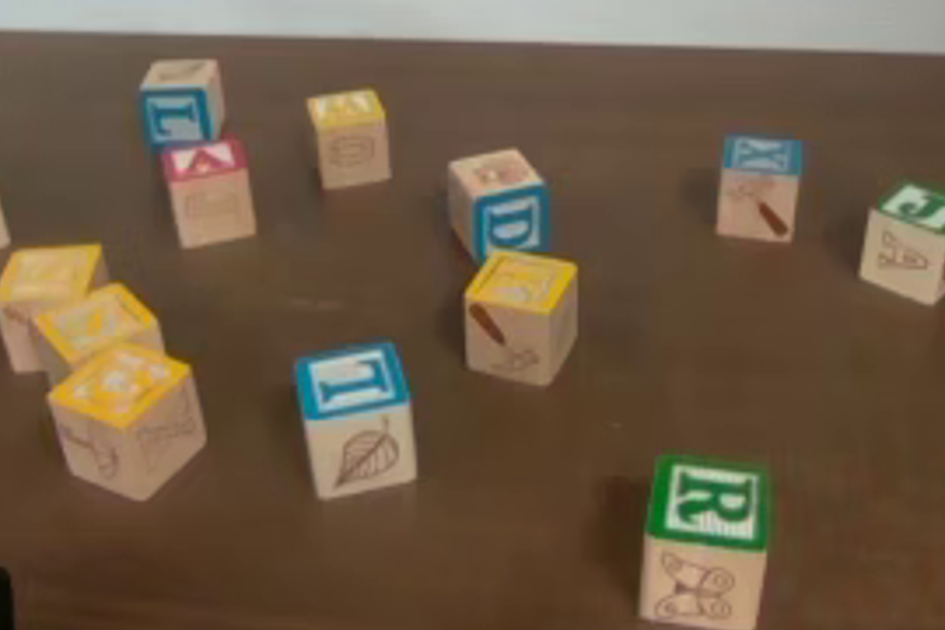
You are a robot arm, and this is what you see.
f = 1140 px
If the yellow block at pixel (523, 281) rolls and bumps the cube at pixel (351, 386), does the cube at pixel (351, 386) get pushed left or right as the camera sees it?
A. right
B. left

B.

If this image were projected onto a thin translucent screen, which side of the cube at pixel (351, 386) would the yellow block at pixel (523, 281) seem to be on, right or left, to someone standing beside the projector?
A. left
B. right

B.

